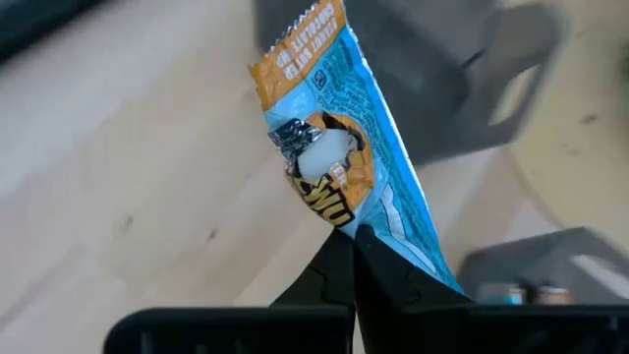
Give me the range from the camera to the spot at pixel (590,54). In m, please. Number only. 0.349
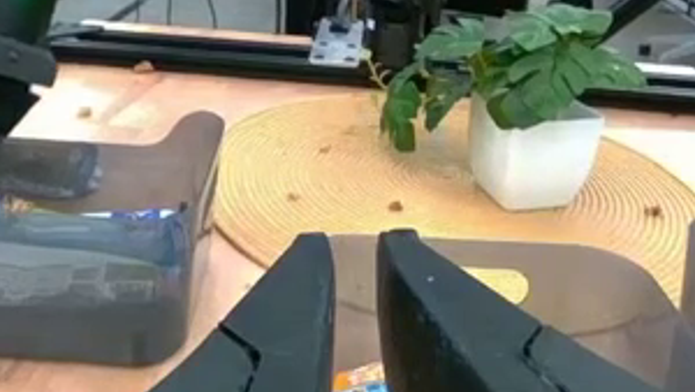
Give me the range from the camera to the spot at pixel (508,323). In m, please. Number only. 0.079
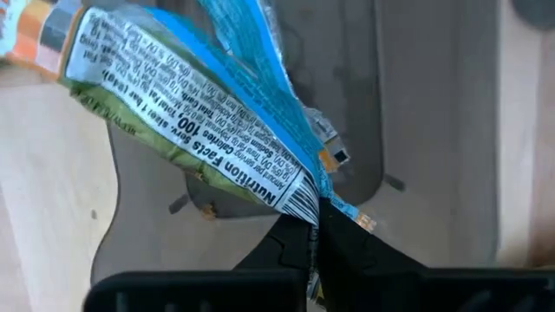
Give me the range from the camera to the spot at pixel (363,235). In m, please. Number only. 0.074
